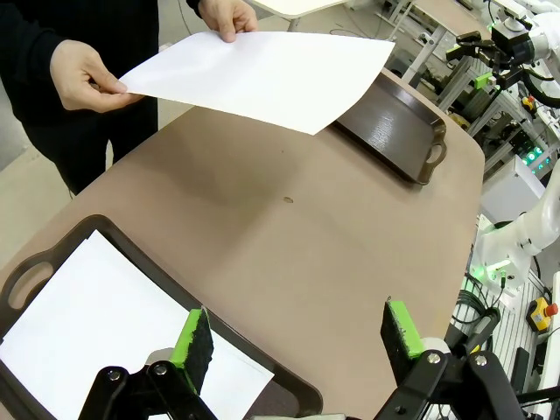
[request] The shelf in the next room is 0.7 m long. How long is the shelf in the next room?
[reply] The shelf in the next room is 0.7 m long.
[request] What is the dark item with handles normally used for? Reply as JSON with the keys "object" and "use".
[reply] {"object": "tray", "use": "carrying or holding items"}
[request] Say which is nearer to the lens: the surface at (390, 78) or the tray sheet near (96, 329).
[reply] The tray sheet near (96, 329) sits closer.
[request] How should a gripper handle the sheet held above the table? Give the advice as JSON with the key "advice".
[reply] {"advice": "Grip it lightly near an edge and move it slowly so that it doesn't crease or tear."}
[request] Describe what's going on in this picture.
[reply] A person in dark clothes holds a white sheet over a brown table with two dark trays on it, while a gripper with green-marked fingers is seen in the foreground.
